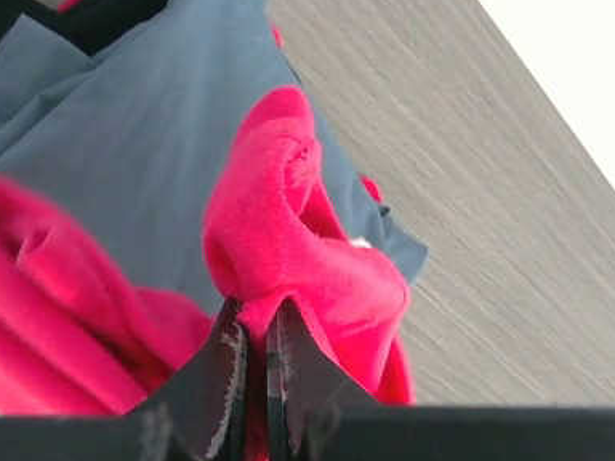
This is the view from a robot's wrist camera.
Q: Which one's nearer, pixel (407, 223) or pixel (108, 184)?
A: pixel (108, 184)
Q: Estimate how far from the lens pixel (159, 229) is. Report lengths in centimeters. Number only.
A: 33.6
Q: Is the separation between the slate blue-grey t-shirt located at (124, 112) and the camera under 60 centimeters? Reply YES or NO.
A: YES
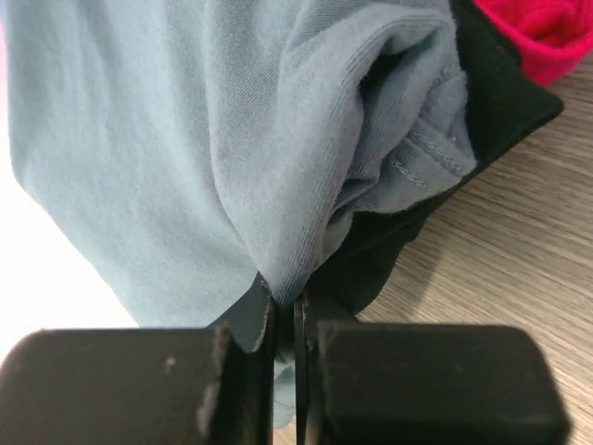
Q: Which one's nearer, the grey shirt located at (166, 138) or pixel (371, 104)?
A: pixel (371, 104)
Q: Estimate how far from the lens pixel (61, 132) is. Report lengths in centimeters. Number only.
A: 21.0
Q: Is the separation between pixel (578, 48) and the camera under 20 centimeters? Reply YES or NO.
A: YES
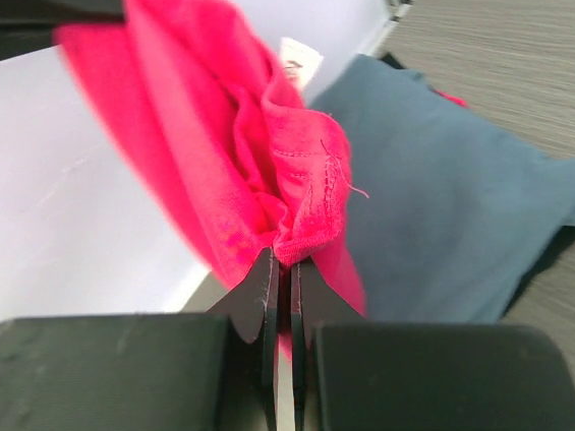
Q: Which one's nearer, the blue-grey shirt located at (456, 199) or pixel (550, 235)?
A: pixel (550, 235)
Q: Estimate how far from the lens the bunched hem located at (309, 209) is. Report lengths in centimeters. Number only.
A: 12.4
Q: Is the separation between pixel (536, 237) and the camera under 10 centimeters? Reply YES or NO.
A: NO
